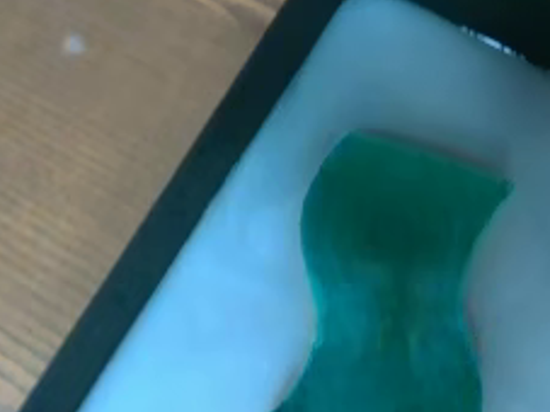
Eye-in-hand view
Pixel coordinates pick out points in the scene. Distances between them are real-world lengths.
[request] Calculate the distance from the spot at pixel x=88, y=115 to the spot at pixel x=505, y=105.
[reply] about 167 millimetres
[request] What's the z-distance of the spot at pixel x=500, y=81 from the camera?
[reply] about 317 millimetres
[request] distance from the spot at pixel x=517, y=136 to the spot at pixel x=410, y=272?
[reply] about 78 millimetres
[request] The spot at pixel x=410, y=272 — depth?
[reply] about 273 millimetres
